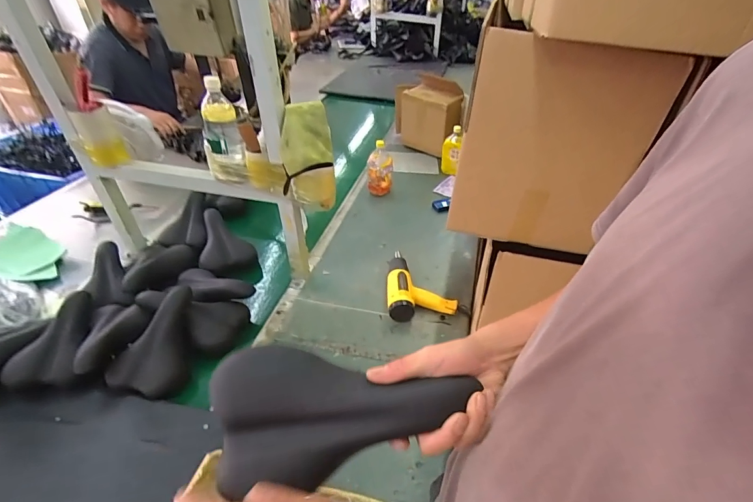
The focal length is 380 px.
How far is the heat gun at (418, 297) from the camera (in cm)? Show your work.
Endpoints: (389, 260), (455, 314)
True size ~ 24.8 cm
Size in the image = sqrt((455 - 389)**2 + (314 - 260)**2) = 85 px
Distance from the camera = focal length * true size / size in the image = 380 * 24.8 / 85 = 110.9 cm
